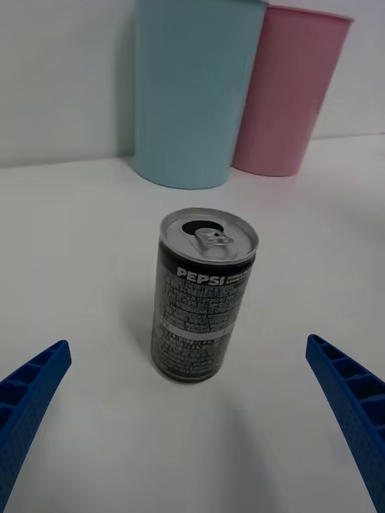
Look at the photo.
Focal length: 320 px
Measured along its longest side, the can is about 11 cm.
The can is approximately 5 cm in width.
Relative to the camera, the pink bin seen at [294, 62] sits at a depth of 43 cm.
